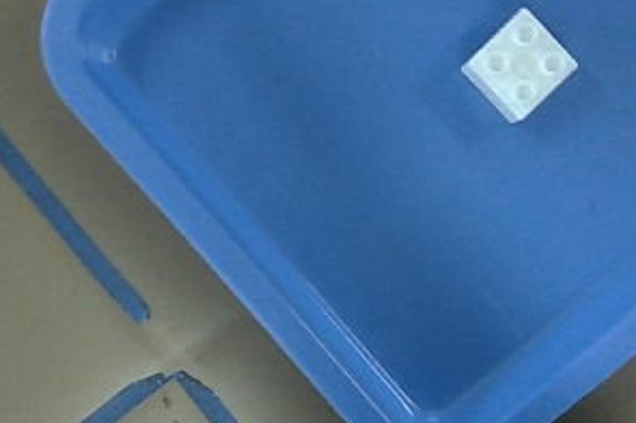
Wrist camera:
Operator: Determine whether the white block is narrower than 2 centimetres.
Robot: Nope.
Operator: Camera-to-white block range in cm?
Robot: 40.6
